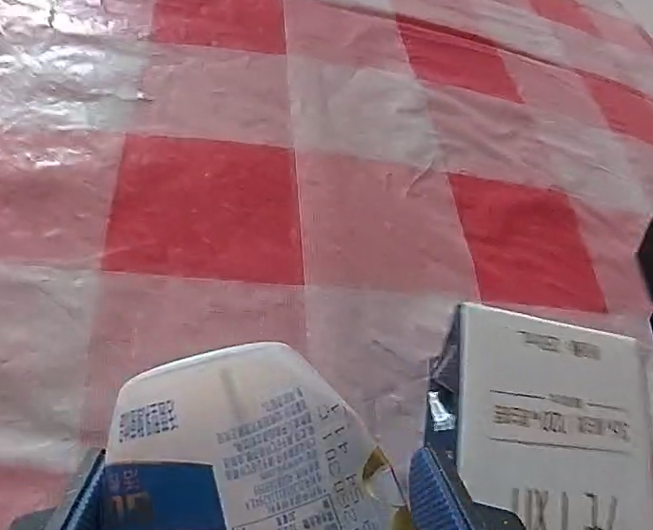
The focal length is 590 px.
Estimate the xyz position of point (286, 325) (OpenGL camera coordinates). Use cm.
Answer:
(-1.0, -1.6, -15.5)

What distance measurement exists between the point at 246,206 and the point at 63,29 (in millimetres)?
117

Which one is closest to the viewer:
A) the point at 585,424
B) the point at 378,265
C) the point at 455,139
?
the point at 585,424

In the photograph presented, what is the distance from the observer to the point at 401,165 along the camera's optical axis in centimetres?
20.5

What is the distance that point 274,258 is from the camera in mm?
166

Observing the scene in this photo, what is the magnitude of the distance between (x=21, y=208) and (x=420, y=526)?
5.34 inches

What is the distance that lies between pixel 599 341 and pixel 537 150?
0.402 feet

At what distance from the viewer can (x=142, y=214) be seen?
0.163 m

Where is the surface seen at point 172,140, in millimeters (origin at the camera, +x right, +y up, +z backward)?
(-49, 41, -183)

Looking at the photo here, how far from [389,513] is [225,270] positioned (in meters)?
0.083

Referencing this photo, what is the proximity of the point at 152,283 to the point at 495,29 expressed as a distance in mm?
246

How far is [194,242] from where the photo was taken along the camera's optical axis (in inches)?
6.39

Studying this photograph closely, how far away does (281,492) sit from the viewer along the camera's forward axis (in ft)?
0.315

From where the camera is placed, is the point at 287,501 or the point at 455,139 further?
the point at 455,139

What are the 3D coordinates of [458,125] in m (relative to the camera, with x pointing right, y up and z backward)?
(0.054, 0.057, -0.231)

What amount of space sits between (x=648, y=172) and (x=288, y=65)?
18.4cm

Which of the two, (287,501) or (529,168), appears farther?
(529,168)

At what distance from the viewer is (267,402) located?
0.101 meters

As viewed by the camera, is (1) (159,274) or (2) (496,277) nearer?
(1) (159,274)

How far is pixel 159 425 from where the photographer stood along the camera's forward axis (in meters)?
0.095

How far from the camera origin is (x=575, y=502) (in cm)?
11.2

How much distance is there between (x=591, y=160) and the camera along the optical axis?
24.8 cm

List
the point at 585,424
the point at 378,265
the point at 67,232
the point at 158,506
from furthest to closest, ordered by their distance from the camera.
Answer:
1. the point at 378,265
2. the point at 67,232
3. the point at 585,424
4. the point at 158,506
